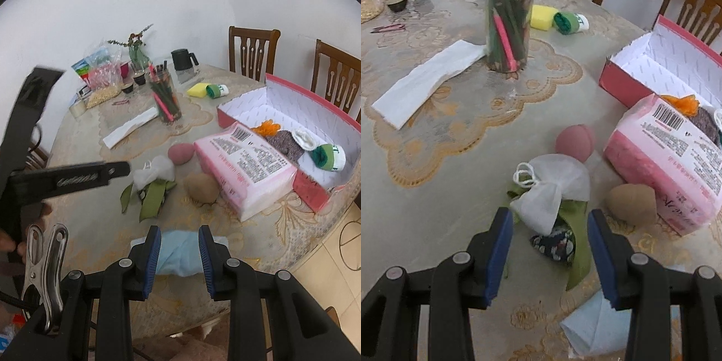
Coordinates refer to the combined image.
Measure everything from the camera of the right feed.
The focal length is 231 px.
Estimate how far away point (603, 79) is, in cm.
30.6
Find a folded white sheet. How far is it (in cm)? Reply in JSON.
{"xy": [430, 79], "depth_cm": 26.3}
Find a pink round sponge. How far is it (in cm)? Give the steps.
Position in the image: (575, 143)
Opposite edges: (559, 134), (594, 148)
Apparent size = √((594 − 559)² + (148 − 134)²) = 38 px
Actual size ≈ 3.8 cm
Depth = focal length × actual size ÷ apparent size = 231 × 3.8 ÷ 38 = 23.1 cm
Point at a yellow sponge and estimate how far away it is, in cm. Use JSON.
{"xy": [541, 17], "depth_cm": 36.9}
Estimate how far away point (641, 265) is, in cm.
7.1
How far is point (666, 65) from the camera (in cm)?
37.0
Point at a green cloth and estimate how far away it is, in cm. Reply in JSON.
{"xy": [578, 248], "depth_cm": 17.0}
